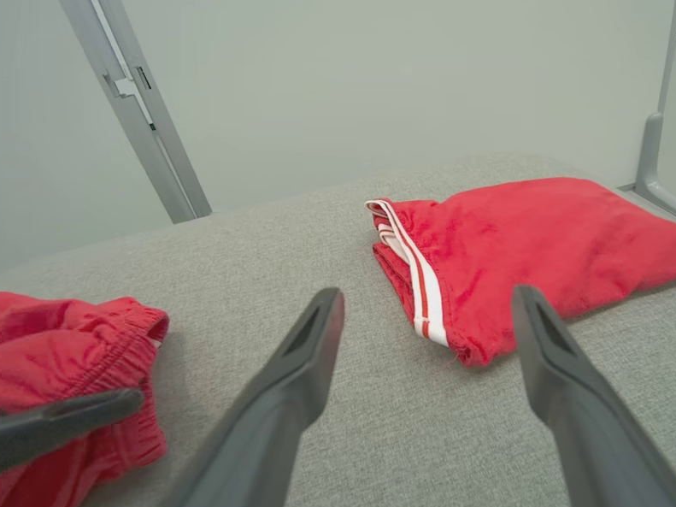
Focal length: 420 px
Input: depth of the point at [381, 243]
Answer in centimeters. Just the number.
Output: 33.5
Input: Which is nearer in depth, the point at [385, 175] or the point at [139, 92]?
Output: point at [385, 175]
Input: What's the depth of the point at [150, 317] in this frame (centimeters)? Just the number.
Output: 27.6
Input: Can you tell if the point at [9, 156] is more than 200cm away from the camera? Reply YES or NO.
Output: NO
Input: Work out how far the point at [610, 430] is from the camera's viewpoint. Answer in centimeters. Just the number.
Output: 6.0
Input: How far does the point at [449, 122] lie from the point of view of this shot (centimeters)? Just the number.
Output: 80.9
Input: distance from the point at [449, 122] to the point at [381, 243] (centimeters)? Just the number.
Output: 56.7
